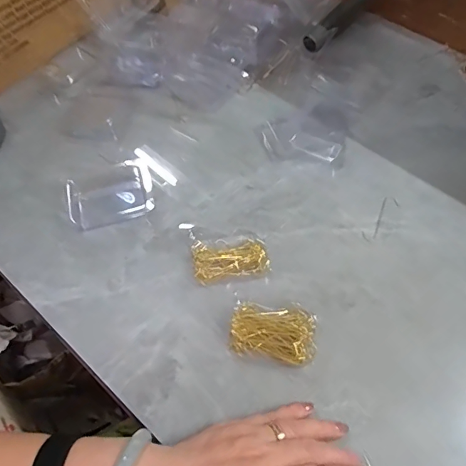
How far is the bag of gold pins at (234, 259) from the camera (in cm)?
42.8
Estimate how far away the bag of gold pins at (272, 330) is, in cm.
38.8
